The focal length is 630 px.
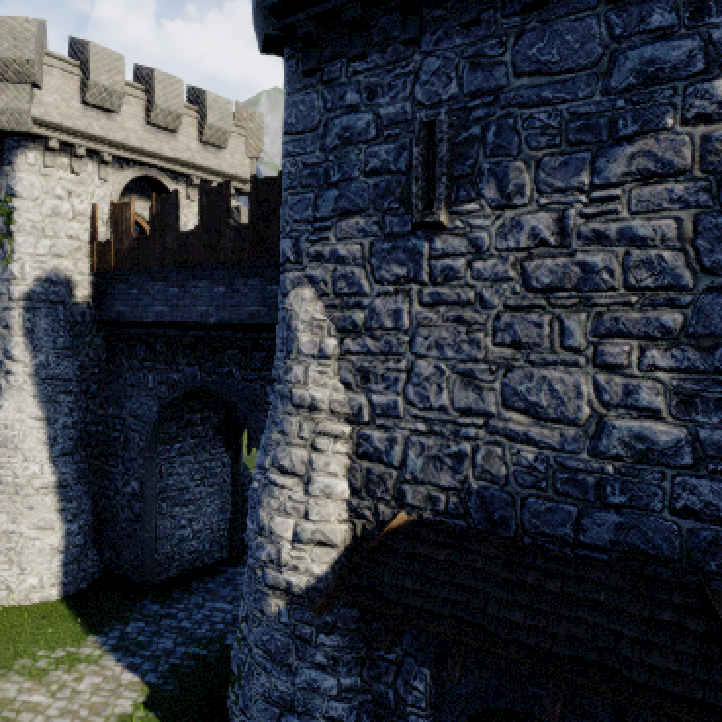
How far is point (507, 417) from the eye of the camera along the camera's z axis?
9.89 meters

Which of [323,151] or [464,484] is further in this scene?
[323,151]

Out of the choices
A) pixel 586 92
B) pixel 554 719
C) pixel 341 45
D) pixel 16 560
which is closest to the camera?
pixel 554 719

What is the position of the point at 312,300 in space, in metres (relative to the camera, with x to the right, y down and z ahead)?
(-0.96, -1.15, 11.61)

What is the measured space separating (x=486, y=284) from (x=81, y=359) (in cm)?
1450

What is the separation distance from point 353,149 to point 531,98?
305 centimetres

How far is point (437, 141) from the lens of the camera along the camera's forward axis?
10169 mm

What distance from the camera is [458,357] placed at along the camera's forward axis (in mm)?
10244

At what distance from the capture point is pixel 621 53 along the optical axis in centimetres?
891

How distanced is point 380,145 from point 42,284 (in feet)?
41.0

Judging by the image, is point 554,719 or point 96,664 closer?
point 554,719

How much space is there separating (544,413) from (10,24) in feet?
57.1

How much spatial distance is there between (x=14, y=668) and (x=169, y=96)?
702 inches

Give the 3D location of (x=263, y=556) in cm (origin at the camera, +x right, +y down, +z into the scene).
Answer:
(-187, 360, 1160)

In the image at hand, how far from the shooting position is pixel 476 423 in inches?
399

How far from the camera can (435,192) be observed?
10239mm

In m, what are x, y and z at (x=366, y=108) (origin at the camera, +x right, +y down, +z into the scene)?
(0.05, -4.44, 10.93)

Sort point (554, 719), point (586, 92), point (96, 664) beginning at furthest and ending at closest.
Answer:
point (96, 664) > point (586, 92) > point (554, 719)

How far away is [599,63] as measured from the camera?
9.05m

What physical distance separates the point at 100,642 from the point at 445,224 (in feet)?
45.0

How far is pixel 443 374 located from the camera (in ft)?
34.1

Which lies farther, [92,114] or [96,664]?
[92,114]

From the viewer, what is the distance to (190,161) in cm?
2221
